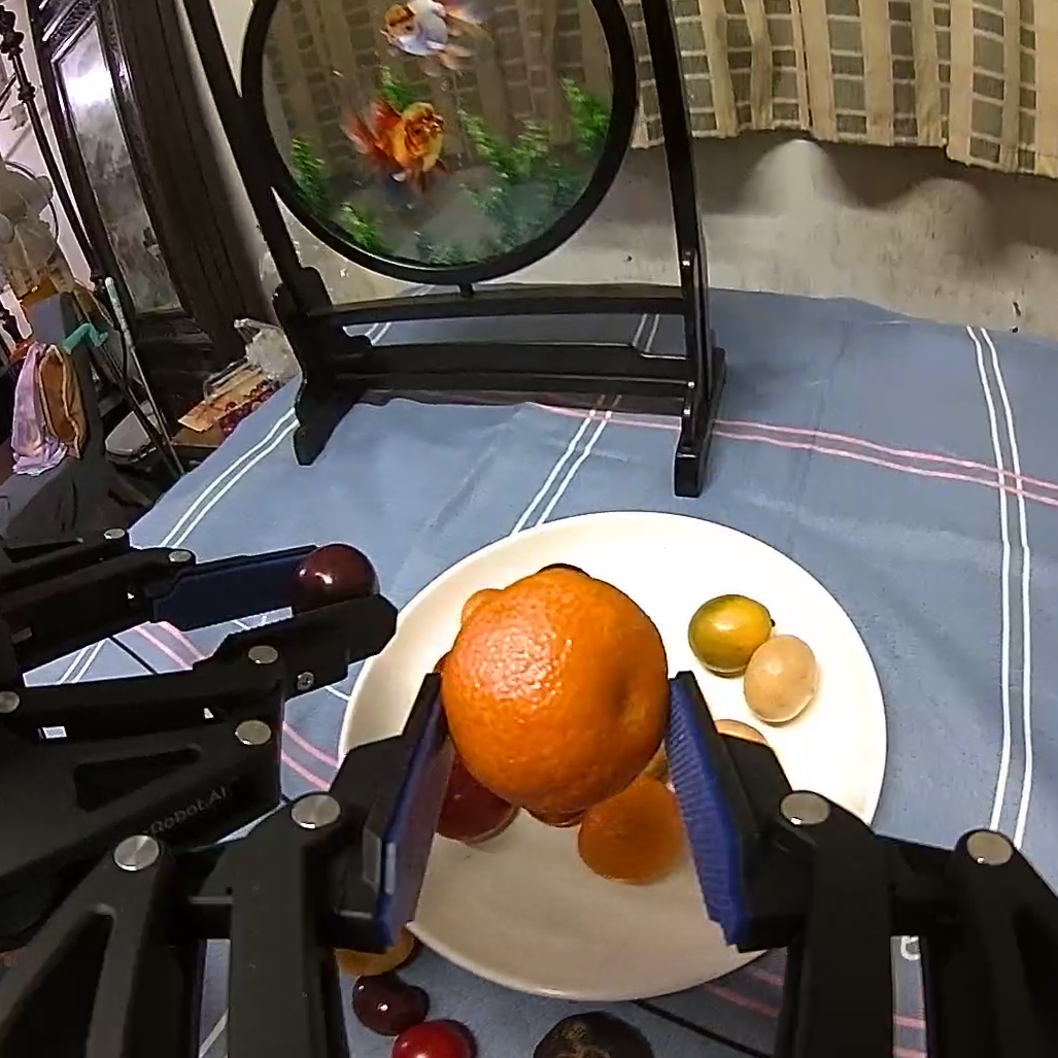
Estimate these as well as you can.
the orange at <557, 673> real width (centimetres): 4.0
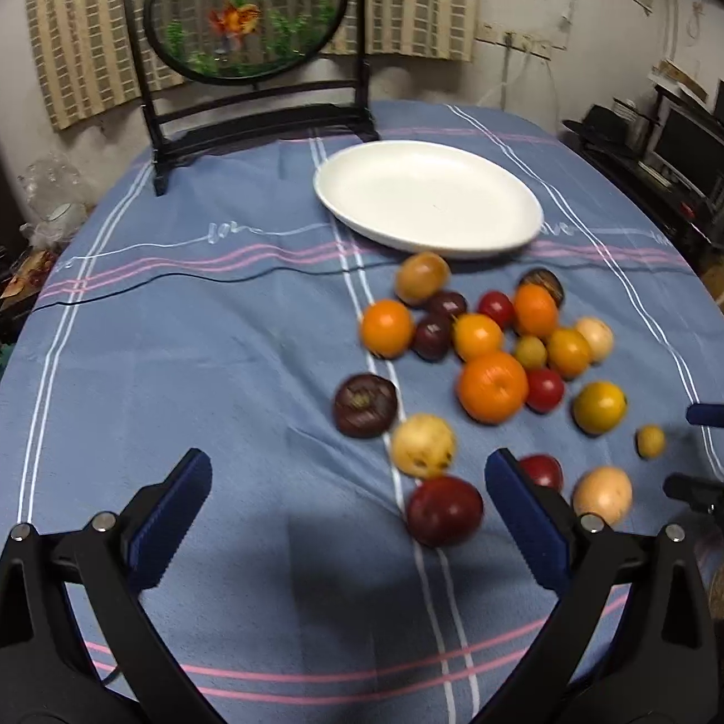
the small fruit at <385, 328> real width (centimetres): 3.6
